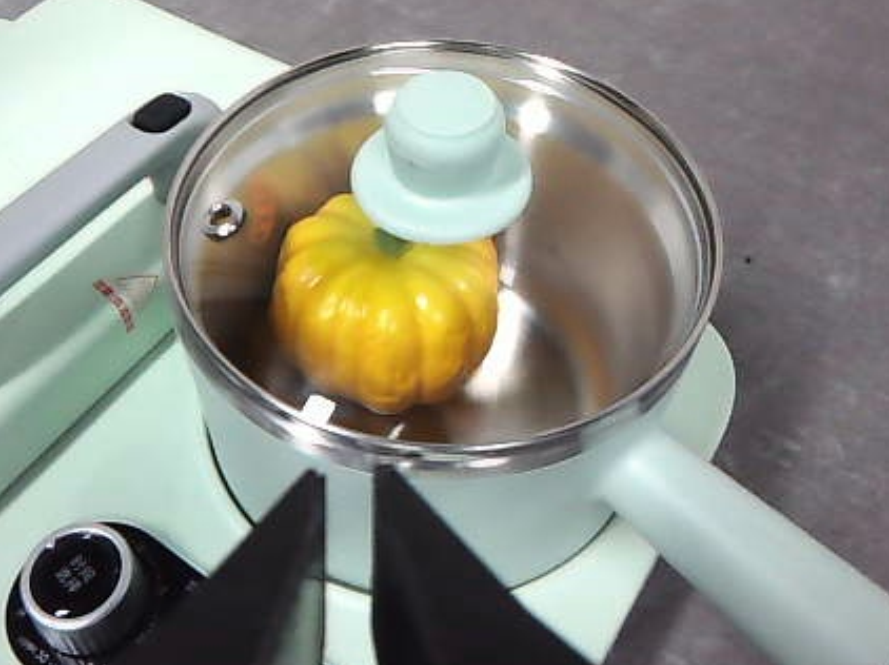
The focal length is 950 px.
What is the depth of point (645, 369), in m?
0.270
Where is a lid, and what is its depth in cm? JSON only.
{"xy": [611, 253], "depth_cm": 30.6}
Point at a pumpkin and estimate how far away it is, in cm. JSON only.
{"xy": [386, 318], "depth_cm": 30.4}
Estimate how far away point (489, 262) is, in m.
0.319
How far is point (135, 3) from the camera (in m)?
0.444
